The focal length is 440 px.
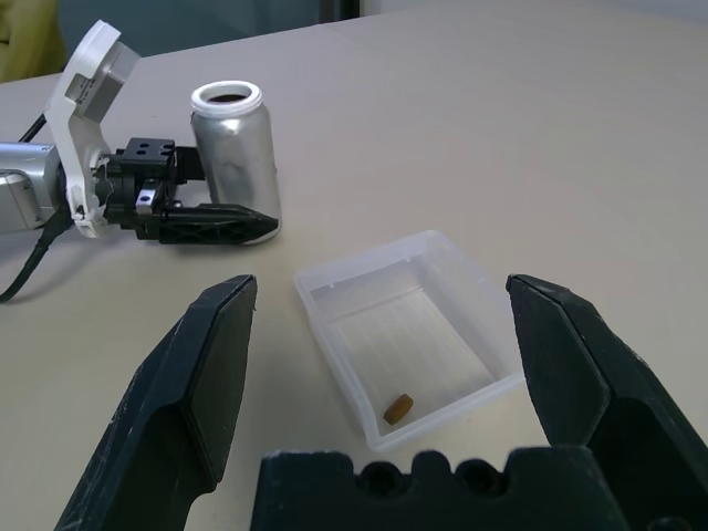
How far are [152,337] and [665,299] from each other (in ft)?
1.142

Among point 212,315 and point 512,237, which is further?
point 512,237

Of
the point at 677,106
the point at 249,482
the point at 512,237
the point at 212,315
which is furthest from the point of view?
the point at 677,106

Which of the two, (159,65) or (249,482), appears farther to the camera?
(159,65)

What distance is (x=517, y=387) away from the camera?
0.251 metres

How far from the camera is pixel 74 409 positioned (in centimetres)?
24.4

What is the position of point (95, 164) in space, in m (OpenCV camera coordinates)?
(-0.169, -0.067, 0.294)

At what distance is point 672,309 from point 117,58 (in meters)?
0.401

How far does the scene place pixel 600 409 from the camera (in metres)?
0.077

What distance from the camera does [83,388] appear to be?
25.4cm

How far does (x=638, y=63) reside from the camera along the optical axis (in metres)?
0.663

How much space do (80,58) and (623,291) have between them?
38.5 cm

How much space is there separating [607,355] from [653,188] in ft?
1.339

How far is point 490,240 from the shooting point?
1.143 feet

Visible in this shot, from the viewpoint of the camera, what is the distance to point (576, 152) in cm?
45.7

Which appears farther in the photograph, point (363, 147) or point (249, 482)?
point (363, 147)

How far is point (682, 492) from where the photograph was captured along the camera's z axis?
0.065 m

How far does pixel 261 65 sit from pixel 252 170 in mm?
426

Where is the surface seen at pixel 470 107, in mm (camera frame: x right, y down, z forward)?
(155, -194, 545)

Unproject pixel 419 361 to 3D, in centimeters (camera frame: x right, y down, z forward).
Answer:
(4.4, 5.9, 26.5)

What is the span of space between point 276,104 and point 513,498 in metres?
0.566

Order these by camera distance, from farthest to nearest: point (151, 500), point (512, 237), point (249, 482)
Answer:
point (512, 237) → point (249, 482) → point (151, 500)

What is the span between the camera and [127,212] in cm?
29.7
